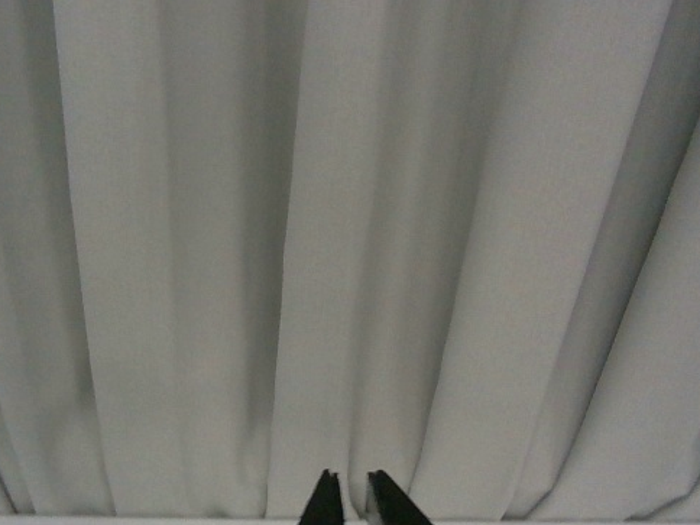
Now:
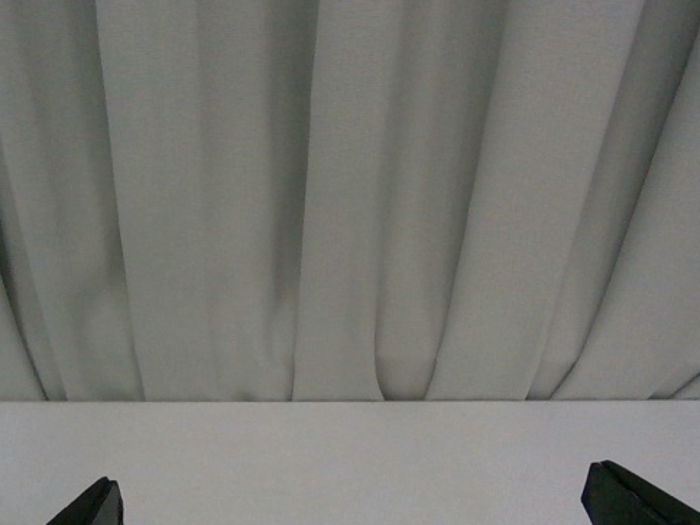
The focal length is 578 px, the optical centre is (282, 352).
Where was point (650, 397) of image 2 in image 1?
[626, 518]
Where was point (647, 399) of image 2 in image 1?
[623, 521]
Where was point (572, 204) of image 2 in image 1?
[547, 353]
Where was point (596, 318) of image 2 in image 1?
[572, 448]
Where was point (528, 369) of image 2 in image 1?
[504, 495]
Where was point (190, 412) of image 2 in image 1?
out of view
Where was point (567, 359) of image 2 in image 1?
[544, 482]
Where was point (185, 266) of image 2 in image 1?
[155, 400]
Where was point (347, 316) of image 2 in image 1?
[321, 446]
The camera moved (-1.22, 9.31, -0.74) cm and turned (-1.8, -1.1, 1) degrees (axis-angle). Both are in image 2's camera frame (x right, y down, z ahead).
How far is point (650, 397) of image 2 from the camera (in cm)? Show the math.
Same point in image 1: (626, 518)
Lens distortion: small
Corrected for the turn = (626, 518) rotated by (1.8, 1.1, -1) degrees = (641, 494)
Shift in y = 494 - 397 = 97 px
Pixels from centre = 494 - 352 = 142 px
Depth = (focal length * move down - pixels from centre * move ahead) / shift = (578 * 9.31 - 142 * (-0.74)) / 97 = (5381.18 - (-105.08)) / 97 = 5486.26 / 97 = 56.6 cm
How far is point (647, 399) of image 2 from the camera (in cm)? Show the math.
Same point in image 1: (623, 521)
Lens distortion: small
Corrected for the turn = (623, 521) rotated by (1.8, 1.1, -1) degrees = (638, 497)
Shift in y = 497 - 399 = 98 px
Pixels from centre = 497 - 352 = 145 px
Depth = (focal length * move down - pixels from centre * move ahead) / shift = (578 * 9.31 - 145 * (-0.74)) / 98 = (5381.18 - (-107.3)) / 98 = 5488.48 / 98 = 56.0 cm
